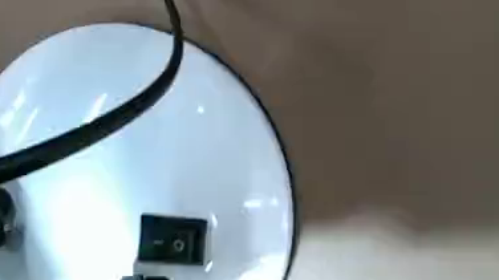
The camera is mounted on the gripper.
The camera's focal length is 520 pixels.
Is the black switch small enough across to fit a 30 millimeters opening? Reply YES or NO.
YES

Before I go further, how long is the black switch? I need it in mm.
24

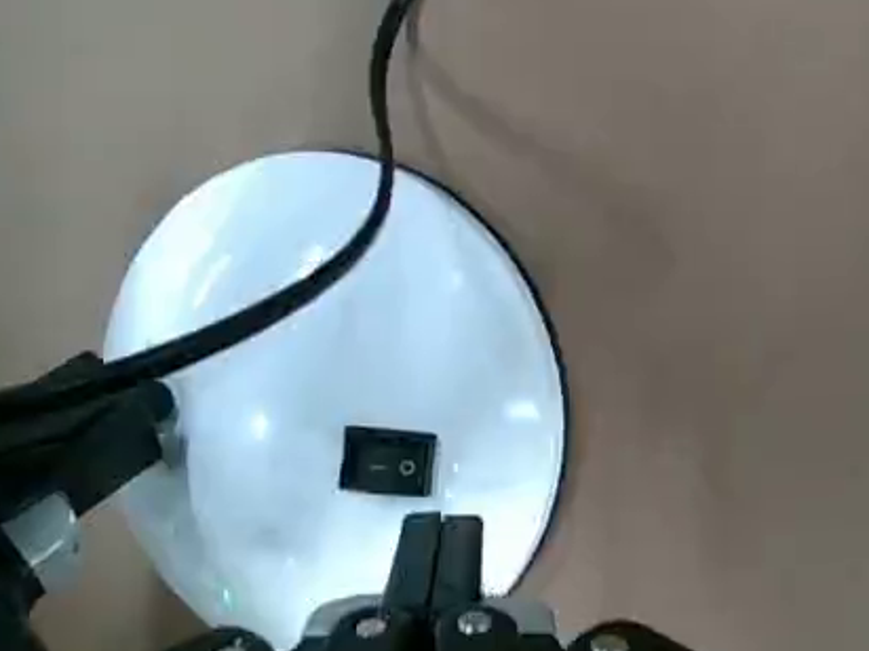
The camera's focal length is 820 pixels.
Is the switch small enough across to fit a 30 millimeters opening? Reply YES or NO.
YES

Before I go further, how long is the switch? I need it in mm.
25

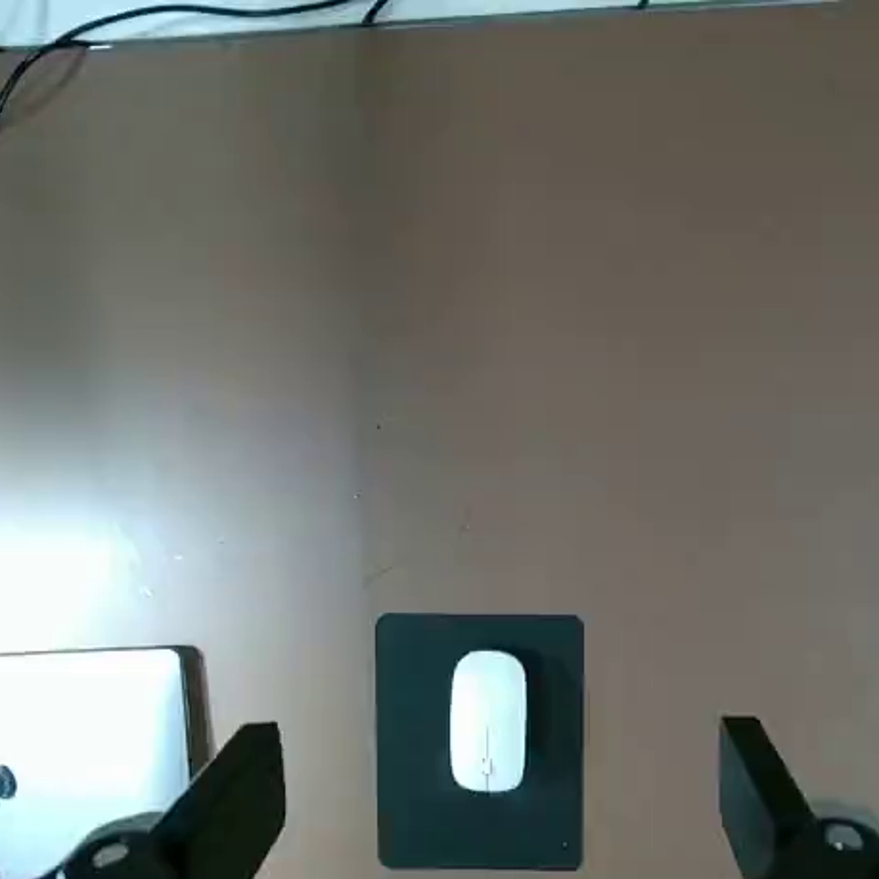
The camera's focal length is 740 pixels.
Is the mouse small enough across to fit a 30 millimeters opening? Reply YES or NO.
NO

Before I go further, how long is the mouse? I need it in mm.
111

